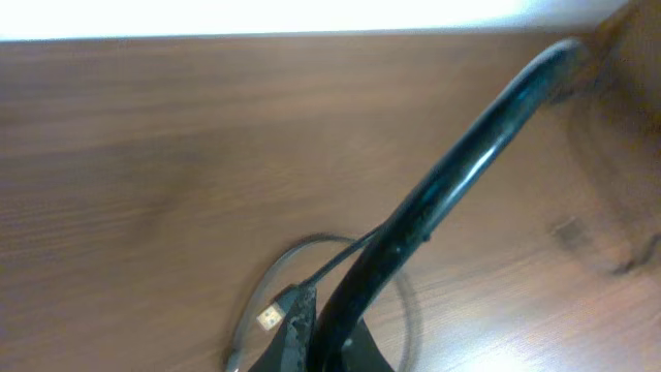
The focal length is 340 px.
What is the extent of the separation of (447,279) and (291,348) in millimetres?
397

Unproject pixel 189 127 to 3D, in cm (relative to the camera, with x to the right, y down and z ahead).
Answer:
(-16.9, -7.1, 40.0)

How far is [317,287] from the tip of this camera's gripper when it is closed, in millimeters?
279

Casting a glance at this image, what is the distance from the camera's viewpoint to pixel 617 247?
0.521 m

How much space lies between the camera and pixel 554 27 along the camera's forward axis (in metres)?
0.716

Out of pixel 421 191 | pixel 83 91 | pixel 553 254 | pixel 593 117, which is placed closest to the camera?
pixel 421 191

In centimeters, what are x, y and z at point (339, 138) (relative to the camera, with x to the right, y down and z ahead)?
(1.1, -6.4, 45.2)

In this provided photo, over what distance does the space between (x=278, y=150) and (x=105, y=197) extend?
19.3 cm

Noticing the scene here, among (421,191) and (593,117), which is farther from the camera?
(593,117)

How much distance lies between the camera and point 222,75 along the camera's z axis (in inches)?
17.27

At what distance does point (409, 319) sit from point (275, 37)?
1.382 ft

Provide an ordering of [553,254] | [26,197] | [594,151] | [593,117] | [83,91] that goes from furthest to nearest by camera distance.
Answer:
[593,117] > [594,151] > [553,254] > [83,91] > [26,197]

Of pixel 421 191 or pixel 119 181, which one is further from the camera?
pixel 119 181

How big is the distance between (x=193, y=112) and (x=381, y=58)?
0.985 ft

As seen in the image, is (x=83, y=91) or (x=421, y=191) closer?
(x=421, y=191)

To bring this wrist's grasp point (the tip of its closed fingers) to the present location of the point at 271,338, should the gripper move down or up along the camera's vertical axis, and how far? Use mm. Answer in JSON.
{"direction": "down", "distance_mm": 120}

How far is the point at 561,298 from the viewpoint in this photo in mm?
455

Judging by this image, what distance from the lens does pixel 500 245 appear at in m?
0.460

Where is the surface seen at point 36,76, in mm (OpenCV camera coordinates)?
(-330, -123, 372)

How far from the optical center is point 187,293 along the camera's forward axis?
0.332 meters

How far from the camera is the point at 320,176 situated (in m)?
0.423

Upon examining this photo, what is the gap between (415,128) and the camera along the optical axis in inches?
19.58

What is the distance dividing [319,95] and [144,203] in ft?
0.856

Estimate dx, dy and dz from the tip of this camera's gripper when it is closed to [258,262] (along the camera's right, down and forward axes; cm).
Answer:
(-7.7, 4.9, 26.8)

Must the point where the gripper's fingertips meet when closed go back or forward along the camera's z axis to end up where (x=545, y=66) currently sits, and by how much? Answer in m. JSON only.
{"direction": "back", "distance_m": 0.033}

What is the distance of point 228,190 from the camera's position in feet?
1.259

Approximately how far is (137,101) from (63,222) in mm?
156
